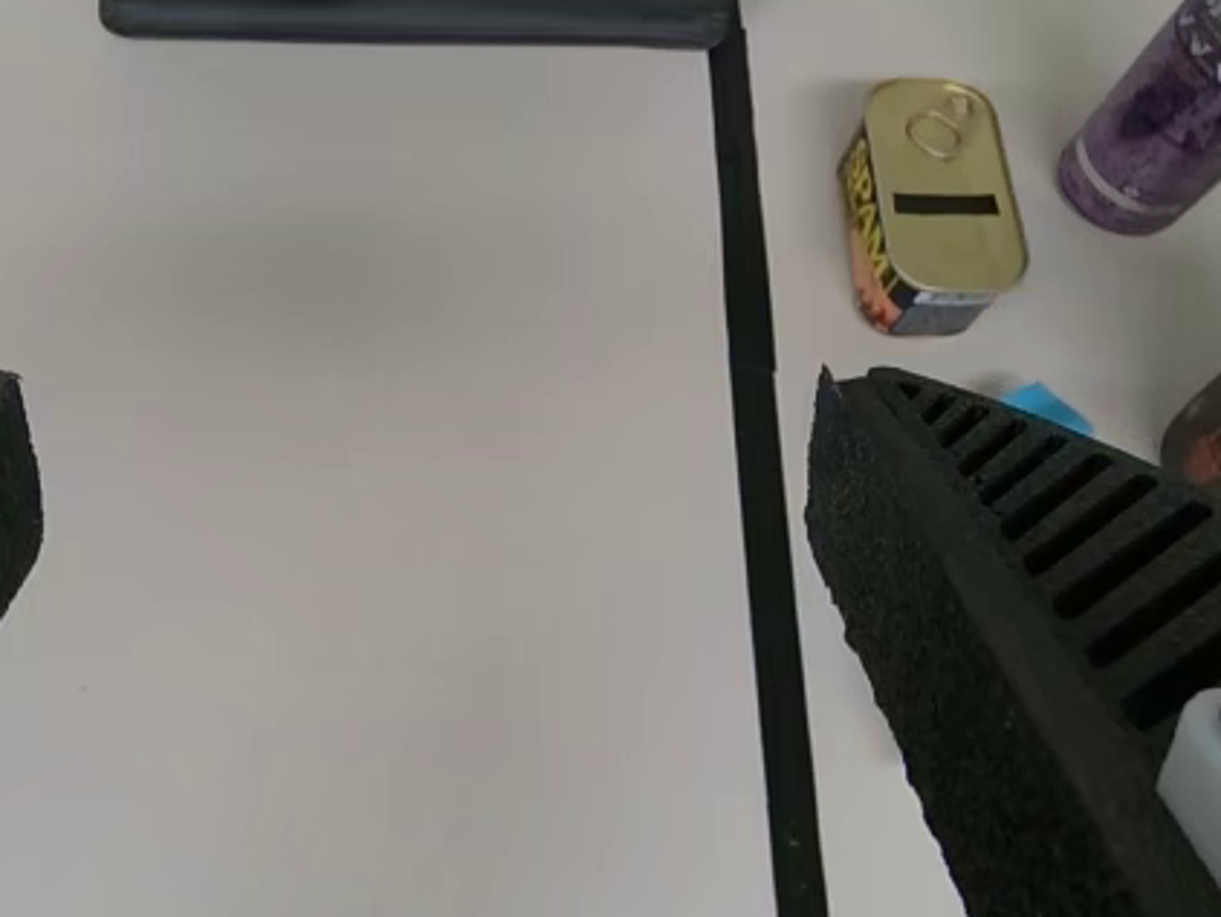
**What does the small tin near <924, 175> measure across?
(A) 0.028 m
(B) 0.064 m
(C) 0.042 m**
(B) 0.064 m

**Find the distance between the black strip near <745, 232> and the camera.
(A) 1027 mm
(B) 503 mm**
(B) 503 mm

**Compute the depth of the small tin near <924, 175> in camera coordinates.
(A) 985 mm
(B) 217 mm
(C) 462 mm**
(C) 462 mm

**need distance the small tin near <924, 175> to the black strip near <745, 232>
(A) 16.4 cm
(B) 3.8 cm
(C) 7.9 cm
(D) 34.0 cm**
(C) 7.9 cm

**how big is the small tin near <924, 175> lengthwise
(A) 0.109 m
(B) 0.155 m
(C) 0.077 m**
(A) 0.109 m

